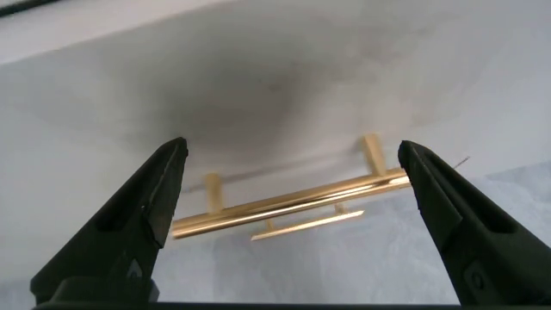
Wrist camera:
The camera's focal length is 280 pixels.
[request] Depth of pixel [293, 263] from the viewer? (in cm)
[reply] 58.0 cm
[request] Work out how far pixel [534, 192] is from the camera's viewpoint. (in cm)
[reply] 55.4 cm
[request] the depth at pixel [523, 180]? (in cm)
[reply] 56.5 cm
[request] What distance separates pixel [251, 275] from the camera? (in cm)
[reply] 58.4 cm
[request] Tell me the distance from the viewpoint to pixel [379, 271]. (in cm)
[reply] 54.7 cm
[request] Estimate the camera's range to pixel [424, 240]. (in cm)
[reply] 55.4 cm
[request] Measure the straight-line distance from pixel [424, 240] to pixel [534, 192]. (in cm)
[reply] 24.1 cm
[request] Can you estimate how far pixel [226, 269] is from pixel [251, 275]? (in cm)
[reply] 5.6 cm
